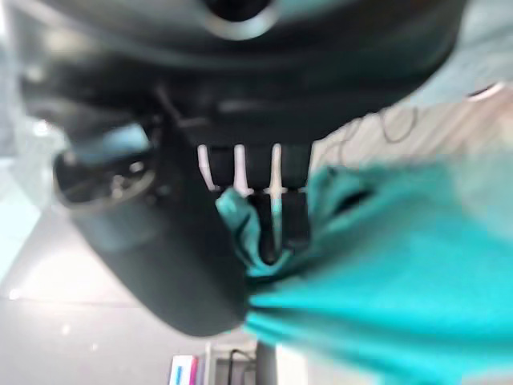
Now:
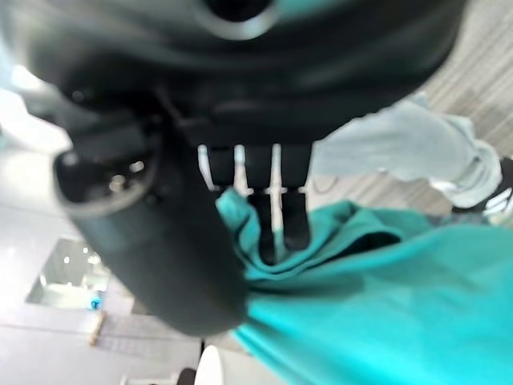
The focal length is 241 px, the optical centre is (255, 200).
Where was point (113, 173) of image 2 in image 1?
on the gripper
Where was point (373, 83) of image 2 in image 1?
on the gripper
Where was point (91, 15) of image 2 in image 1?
moved
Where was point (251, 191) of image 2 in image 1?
on the gripper
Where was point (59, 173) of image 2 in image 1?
on the gripper
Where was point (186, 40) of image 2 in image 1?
on the gripper
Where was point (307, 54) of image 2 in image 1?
on the gripper
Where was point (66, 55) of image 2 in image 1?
on the gripper
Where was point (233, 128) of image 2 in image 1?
on the gripper
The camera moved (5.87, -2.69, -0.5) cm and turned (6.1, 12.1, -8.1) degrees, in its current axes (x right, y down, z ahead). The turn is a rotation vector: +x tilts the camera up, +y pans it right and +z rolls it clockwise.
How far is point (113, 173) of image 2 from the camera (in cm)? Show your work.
Match in image 1: it moves with the camera, so can't triangulate
Depth by eye ≈ 5.5 cm
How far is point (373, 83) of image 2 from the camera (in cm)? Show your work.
Match in image 1: it moves with the camera, so can't triangulate
Depth by eye ≈ 5.2 cm
